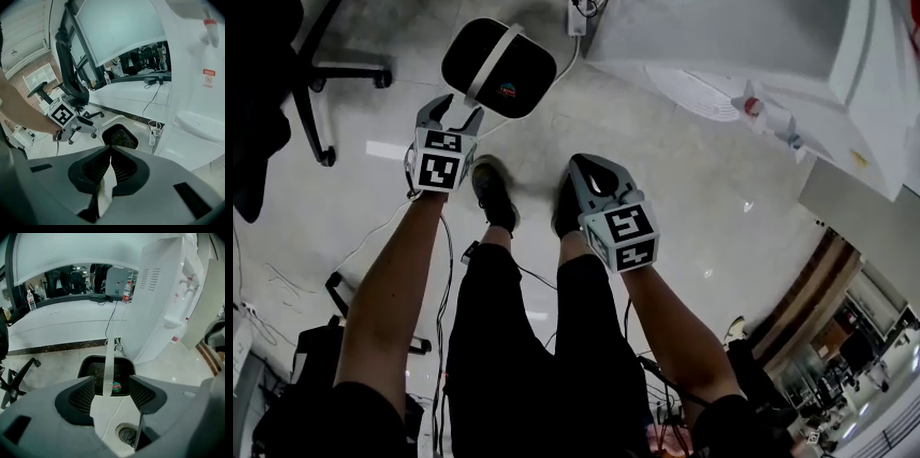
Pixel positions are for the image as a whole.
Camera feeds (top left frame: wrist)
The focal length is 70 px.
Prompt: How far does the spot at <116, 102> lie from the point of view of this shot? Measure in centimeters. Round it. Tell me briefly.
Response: Measured from the camera, the spot at <116, 102> is 86 centimeters away.

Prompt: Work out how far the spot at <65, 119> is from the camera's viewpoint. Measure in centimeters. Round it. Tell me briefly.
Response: Seen from the camera, the spot at <65, 119> lies at a depth of 18 centimeters.

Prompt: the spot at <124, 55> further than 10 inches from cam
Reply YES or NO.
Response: YES.

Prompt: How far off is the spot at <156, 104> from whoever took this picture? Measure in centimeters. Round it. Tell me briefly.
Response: Measured from the camera, the spot at <156, 104> is 48 centimeters away.

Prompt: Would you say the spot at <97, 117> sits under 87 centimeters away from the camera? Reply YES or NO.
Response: NO.

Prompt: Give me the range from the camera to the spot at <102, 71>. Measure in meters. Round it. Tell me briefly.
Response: The distance between the lens and the spot at <102, 71> is 1.19 meters.

